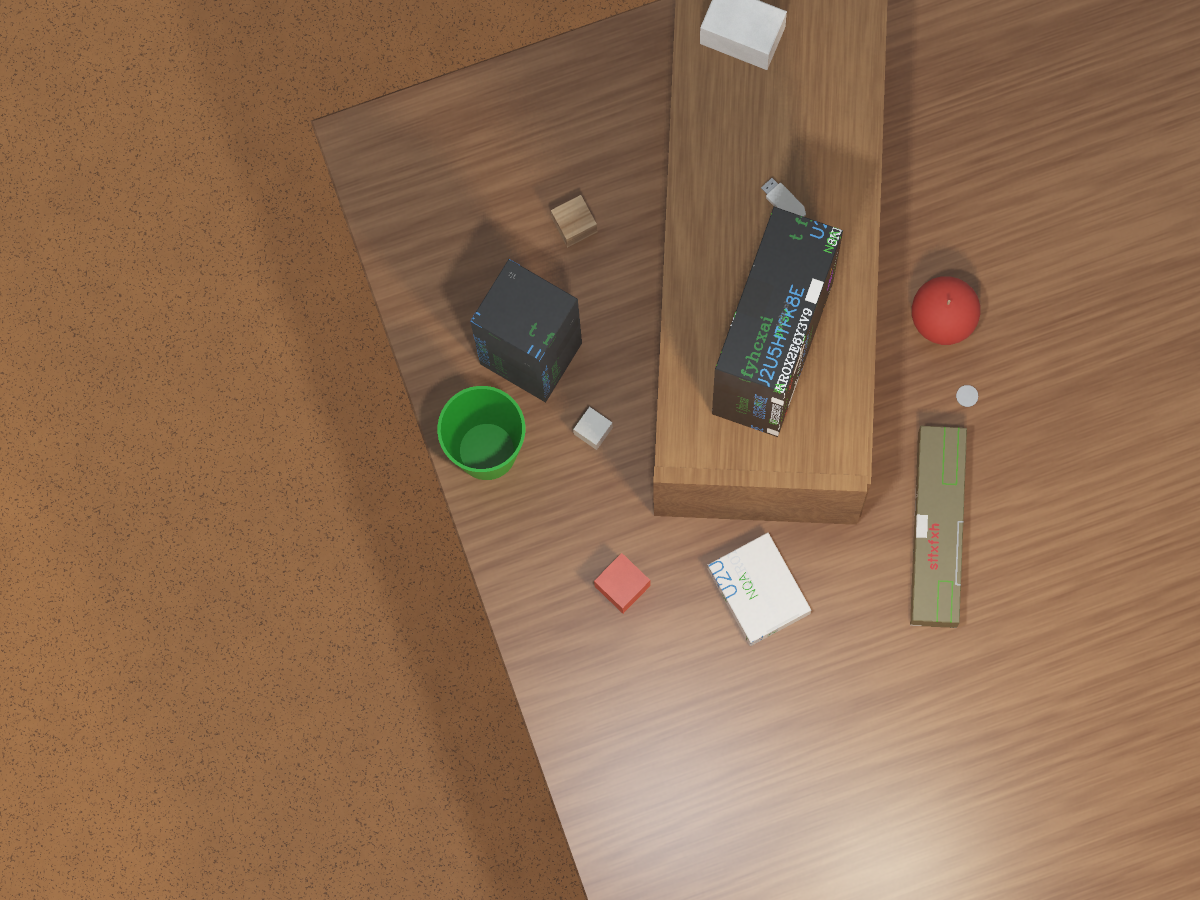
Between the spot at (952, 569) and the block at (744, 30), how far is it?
0.55 metres

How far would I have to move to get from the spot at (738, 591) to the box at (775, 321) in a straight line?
0.41 metres

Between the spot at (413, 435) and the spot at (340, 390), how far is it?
0.10 metres

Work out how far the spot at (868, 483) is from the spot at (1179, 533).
0.36 metres

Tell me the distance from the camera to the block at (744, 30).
3.49 metres

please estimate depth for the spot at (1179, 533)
3.64 metres

